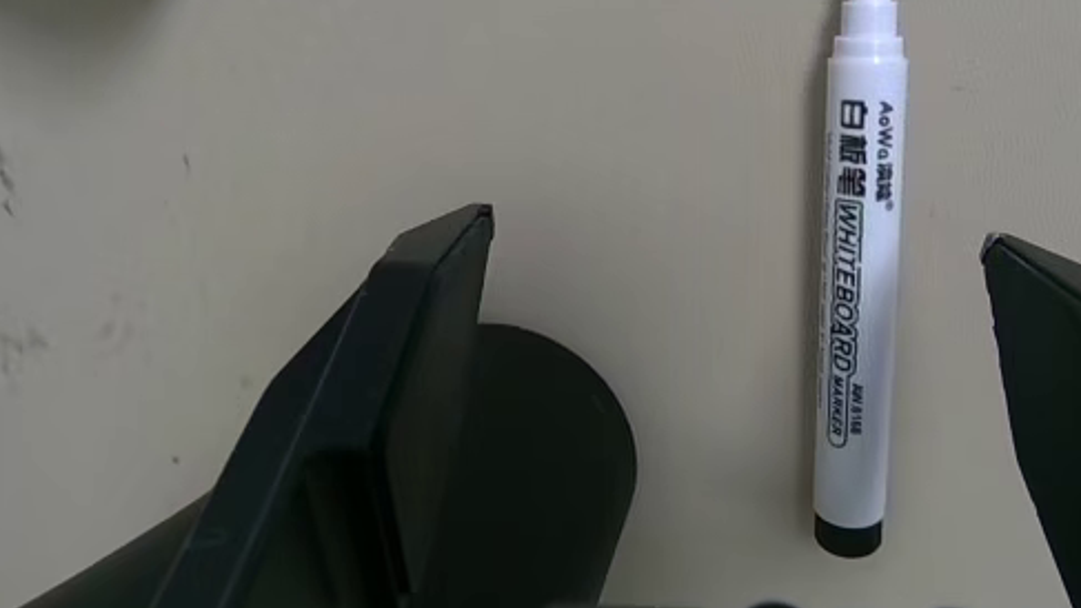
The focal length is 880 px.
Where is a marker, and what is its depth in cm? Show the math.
Location: (866, 118)
Endpoints: (823, 243), (899, 246)
Span in pixels = √((899 - 823)² + (246 - 243)²) = 76 px
Real span ≈ 1.4 cm
Distance = focal length · real span / span in pixels = 880 · 1.4 / 76 = 16.2 cm
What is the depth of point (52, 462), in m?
0.246
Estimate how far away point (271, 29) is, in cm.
19.2
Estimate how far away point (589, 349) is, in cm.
19.5
